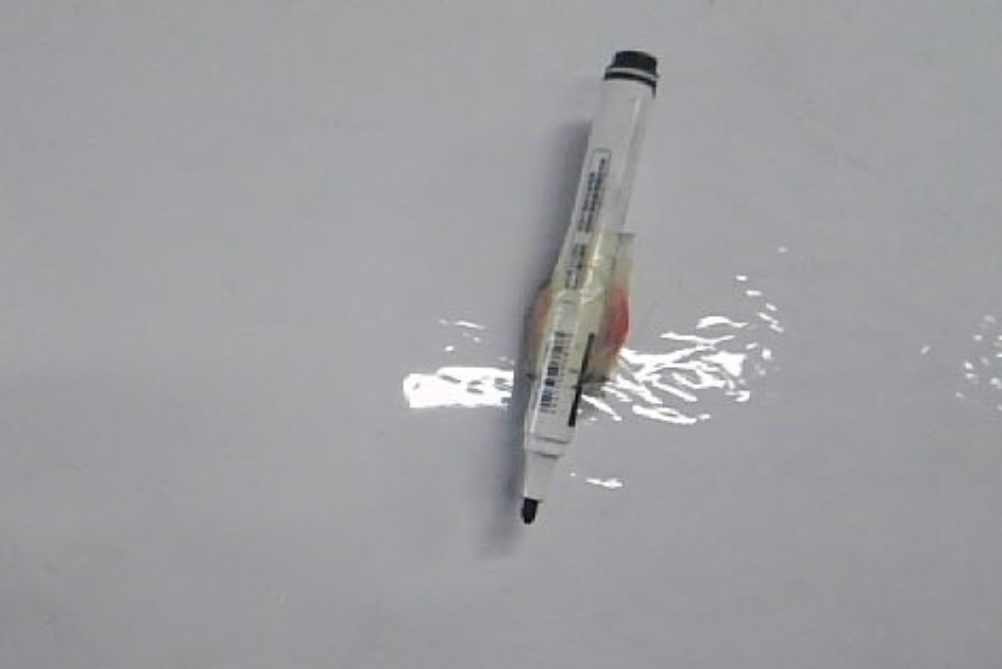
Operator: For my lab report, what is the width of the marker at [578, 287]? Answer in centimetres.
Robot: Just about 1.6 centimetres.
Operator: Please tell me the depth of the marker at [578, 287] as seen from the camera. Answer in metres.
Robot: Maybe 0.297 metres.
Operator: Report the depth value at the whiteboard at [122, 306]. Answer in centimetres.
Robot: It's roughly 31.3 centimetres from the lens.
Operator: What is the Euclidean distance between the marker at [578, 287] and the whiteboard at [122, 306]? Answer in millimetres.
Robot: They're about 134 millimetres apart.
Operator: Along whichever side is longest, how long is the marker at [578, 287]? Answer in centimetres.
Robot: around 13.5 centimetres
